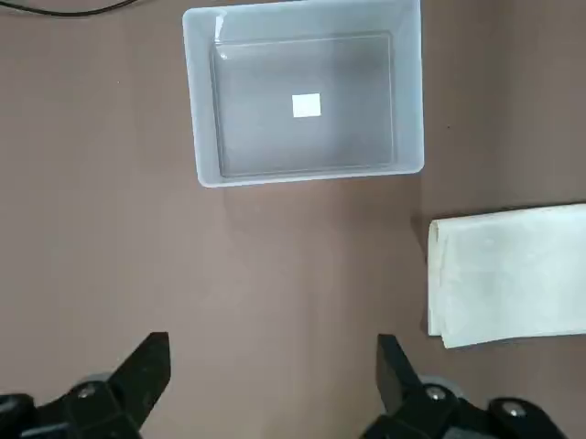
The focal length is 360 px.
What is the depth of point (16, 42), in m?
0.575
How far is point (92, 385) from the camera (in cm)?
10.4
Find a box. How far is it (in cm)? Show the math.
Pixel: (197, 110)
Edge pixels: (190, 99), (421, 82)
Size in the image = sqrt((421 - 190)^2 + (99 - 82)^2) = 232 px
Physical size ≈ 32.5 cm
Distance = focal length * physical size / size in the image = 360 * 32.5 / 232 = 50.4 cm
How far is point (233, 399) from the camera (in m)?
0.654
